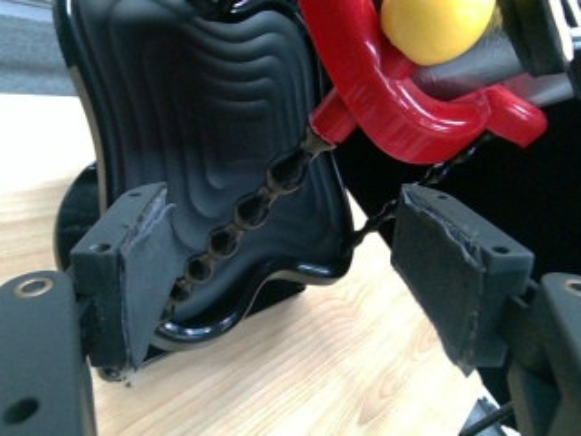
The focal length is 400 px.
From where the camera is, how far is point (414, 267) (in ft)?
0.336

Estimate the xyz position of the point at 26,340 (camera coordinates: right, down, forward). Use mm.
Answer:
(-39, 18, 55)

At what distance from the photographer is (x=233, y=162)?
13.62 inches

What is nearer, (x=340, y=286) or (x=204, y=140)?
(x=204, y=140)

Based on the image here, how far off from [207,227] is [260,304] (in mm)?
168

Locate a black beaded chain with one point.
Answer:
[256,206]

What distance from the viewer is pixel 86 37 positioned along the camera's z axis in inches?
9.85

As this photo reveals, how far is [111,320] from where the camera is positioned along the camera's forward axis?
74 millimetres

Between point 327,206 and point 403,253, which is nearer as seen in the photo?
point 403,253

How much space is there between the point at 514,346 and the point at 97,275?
0.079 meters

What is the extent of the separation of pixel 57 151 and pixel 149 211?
1.298ft

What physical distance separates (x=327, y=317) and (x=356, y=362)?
2.59 inches

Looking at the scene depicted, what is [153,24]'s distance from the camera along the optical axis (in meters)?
0.295

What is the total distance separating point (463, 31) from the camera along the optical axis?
11.6 centimetres

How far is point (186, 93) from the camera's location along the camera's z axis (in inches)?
12.32

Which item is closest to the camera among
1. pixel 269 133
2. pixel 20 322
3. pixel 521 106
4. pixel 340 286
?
pixel 20 322

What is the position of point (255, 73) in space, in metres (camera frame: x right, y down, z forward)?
(-0.034, -0.138, 0.376)

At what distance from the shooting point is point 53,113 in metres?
0.434
